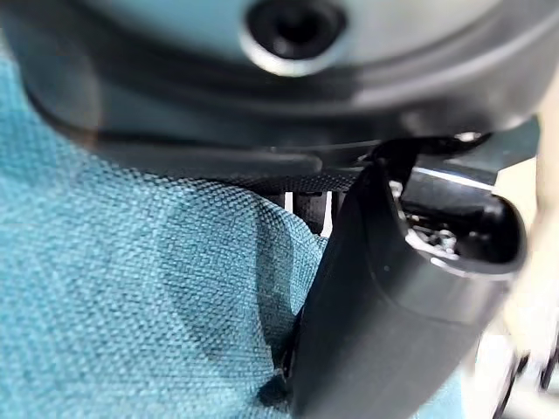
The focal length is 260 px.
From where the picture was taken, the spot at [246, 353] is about 77 millimetres away.
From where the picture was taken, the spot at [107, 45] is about 46 millimetres away.
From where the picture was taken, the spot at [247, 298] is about 78 millimetres away.
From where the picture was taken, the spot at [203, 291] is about 70 millimetres away.
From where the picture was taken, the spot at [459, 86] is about 47 millimetres away.
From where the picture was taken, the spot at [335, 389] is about 70 millimetres away.
